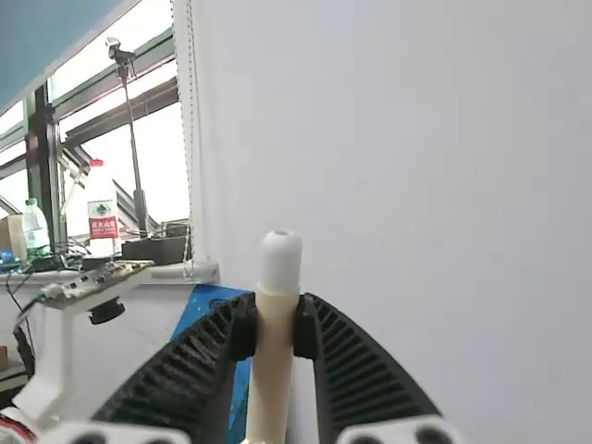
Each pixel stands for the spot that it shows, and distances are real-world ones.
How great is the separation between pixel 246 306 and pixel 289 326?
0.050ft

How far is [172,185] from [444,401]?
0.743 meters

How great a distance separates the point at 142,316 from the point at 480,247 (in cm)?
62.4

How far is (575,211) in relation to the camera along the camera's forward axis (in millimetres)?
398

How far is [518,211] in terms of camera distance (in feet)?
1.402

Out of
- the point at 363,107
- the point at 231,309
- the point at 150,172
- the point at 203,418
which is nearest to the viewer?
the point at 203,418

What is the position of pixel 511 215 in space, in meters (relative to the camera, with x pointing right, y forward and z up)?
(0.212, 0.432, 0.007)

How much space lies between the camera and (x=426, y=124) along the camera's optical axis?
1.579 feet

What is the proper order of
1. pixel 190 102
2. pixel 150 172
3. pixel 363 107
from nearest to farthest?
pixel 363 107
pixel 190 102
pixel 150 172

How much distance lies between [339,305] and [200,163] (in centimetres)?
34.4

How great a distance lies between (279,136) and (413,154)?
20.7 cm

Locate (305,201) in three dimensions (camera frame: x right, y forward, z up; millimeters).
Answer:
(1, 581, 30)

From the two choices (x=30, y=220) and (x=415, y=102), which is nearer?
(x=415, y=102)

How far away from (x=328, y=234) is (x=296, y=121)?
0.549 ft

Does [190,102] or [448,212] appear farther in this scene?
[190,102]

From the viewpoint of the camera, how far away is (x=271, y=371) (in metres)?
0.126

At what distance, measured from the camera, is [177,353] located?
94 mm

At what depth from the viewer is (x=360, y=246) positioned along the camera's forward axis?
532 mm

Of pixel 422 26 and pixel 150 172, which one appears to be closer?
pixel 422 26

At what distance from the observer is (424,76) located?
48.3cm

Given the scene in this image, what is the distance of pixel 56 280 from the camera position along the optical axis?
38.59 inches

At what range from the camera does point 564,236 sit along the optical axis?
404 mm

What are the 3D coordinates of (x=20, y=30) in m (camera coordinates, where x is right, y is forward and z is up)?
(-0.817, 1.190, 0.553)
